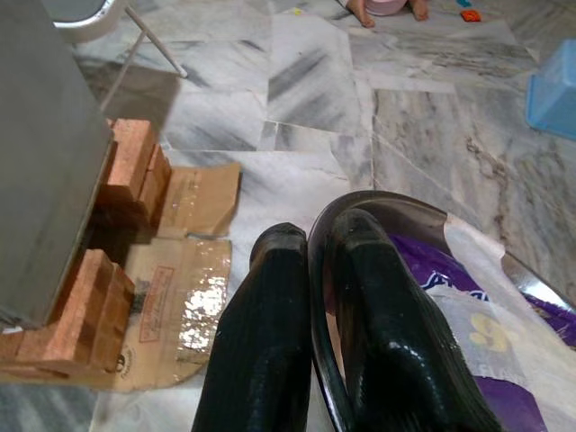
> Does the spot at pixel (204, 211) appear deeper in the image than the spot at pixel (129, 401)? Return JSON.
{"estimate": true}
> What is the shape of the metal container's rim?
The visible part of the metal container's rim is curved and rounded.
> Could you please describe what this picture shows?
The picture shows two black gripper fingers at the rim of a metal container holding purple and white packaging, on a marble-patterned floor with reddish-orange bricks and flattened cardboard beneath a grey object on the left, and a person's bare feet at the top.
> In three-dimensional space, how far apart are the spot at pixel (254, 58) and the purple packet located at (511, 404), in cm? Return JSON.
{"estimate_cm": 139.8}
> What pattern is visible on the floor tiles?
The floor tiles have grey, marble-like veining on a paler background.
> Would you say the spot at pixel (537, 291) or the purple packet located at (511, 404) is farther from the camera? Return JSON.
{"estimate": "spot at pixel (537, 291)"}
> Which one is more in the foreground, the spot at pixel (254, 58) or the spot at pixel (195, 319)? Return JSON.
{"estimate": "spot at pixel (195, 319)"}
